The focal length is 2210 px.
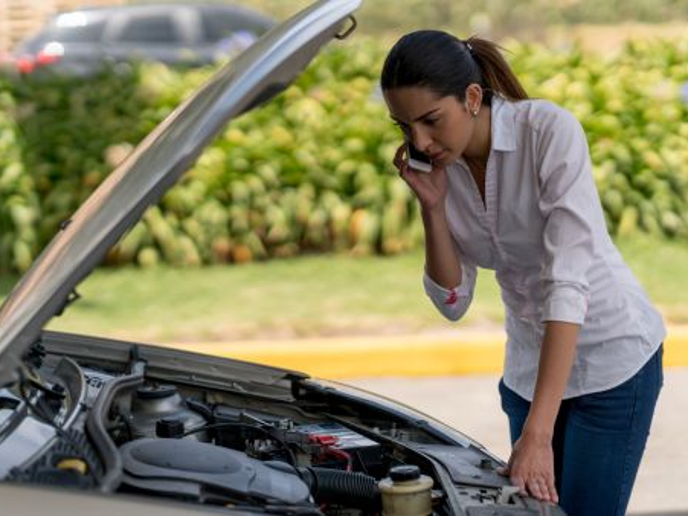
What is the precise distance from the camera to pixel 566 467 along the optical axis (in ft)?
16.4

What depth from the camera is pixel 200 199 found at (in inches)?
539

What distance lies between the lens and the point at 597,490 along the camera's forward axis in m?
4.93

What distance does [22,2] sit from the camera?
2820 centimetres

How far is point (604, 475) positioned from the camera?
4.94m

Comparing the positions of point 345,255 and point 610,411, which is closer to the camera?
point 610,411

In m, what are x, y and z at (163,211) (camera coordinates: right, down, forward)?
(-1.12, -0.29, 13.78)

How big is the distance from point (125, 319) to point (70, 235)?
798cm

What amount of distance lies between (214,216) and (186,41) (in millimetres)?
10678

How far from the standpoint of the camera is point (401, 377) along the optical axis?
426 inches

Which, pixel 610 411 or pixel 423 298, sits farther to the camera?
pixel 423 298

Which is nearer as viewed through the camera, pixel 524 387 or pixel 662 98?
pixel 524 387

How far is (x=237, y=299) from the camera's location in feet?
41.1

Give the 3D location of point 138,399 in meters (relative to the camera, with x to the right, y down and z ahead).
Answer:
(-0.46, 0.31, 4.92)

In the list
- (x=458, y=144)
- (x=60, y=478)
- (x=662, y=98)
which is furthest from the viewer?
(x=662, y=98)

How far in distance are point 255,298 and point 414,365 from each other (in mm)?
1912

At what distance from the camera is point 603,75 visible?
14.9 metres

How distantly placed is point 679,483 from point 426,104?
13.3 feet

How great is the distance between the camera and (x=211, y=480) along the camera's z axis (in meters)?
3.91

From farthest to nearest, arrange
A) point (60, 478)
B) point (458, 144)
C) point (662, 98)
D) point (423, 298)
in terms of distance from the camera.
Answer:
point (662, 98)
point (423, 298)
point (458, 144)
point (60, 478)

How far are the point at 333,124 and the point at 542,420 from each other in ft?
31.9

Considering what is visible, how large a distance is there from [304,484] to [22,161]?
9735 millimetres

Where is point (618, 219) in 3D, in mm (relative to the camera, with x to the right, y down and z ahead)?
(1751, -248, 14120)
